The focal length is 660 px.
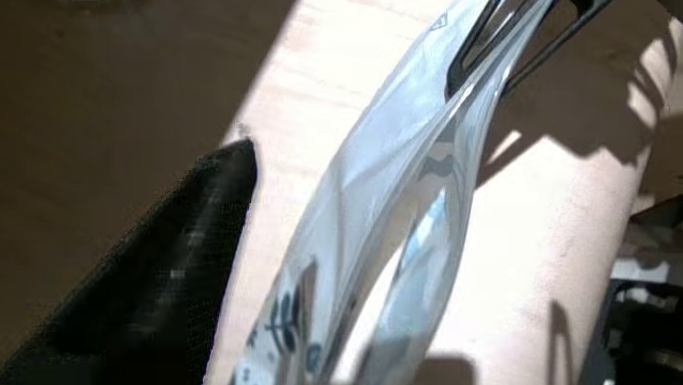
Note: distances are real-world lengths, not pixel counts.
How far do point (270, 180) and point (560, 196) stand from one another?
145 millimetres

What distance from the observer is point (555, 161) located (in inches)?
12.69

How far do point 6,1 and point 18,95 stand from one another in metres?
0.06

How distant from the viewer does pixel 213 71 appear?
1.154 ft

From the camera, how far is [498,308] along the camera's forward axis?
1.007 feet

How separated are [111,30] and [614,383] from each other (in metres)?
0.72

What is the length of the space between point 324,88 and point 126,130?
3.98 inches

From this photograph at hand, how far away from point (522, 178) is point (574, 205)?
0.03 meters

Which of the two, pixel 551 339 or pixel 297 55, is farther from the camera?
pixel 297 55

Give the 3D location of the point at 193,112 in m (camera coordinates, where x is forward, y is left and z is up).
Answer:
(0.347, 0.074, 0.041)

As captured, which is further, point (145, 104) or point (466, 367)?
point (145, 104)

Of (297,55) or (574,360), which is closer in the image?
(574,360)

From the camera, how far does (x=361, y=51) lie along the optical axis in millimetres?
347

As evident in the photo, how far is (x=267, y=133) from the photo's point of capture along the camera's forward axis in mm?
340

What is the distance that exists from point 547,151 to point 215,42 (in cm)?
18.2

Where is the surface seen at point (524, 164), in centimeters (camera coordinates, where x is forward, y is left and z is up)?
(32.3, -9.3, 1.4)

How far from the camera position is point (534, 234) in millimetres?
314

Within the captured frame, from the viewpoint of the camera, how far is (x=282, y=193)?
33.1 cm

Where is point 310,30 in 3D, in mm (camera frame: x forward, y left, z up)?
(353, 15, 86)

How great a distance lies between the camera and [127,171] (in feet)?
1.12

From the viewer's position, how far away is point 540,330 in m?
0.30
